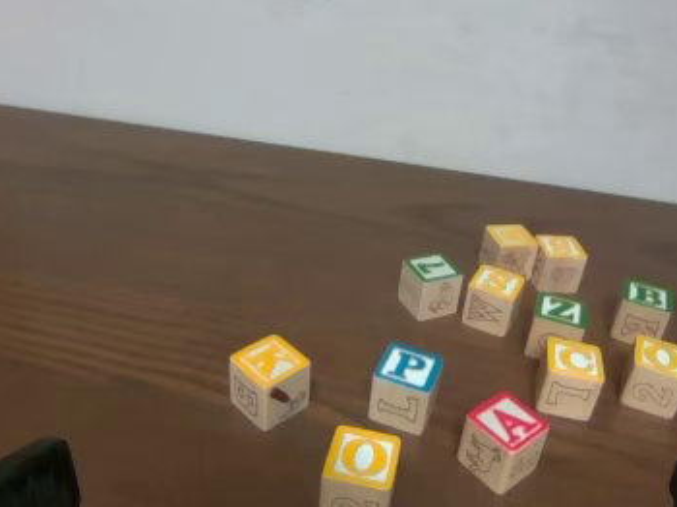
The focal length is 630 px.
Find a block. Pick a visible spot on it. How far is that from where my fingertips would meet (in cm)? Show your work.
Where the fingertips would meet: pixel (364, 474), depth ≈ 9.5 cm
Block: pixel (362, 455), depth ≈ 27.1 cm
Ahead = object depth − fingertip depth = 27.1 − 9.5 = 17.6 cm
Right of the fingertips ≈ -0.2 cm
Down from the fingertips ≈ 5.4 cm
Straight-line distance = √(ahead² + right² + down²) = √(17.6² + (-0.2)² + 5.4²) = 18.4 cm
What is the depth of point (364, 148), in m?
0.63
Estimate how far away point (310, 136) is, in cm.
63.3
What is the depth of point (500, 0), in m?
0.54
